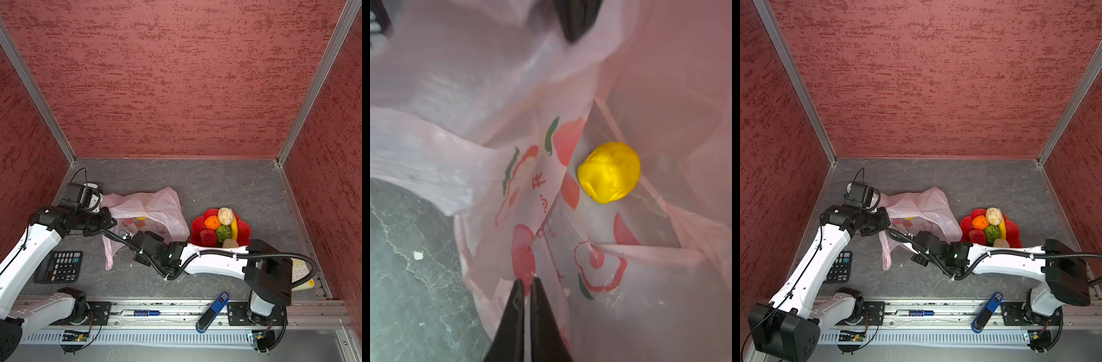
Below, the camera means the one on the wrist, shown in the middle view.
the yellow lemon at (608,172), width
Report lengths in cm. Probably around 7.4 cm.
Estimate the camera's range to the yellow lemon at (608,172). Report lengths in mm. Somewhere near 240 mm.
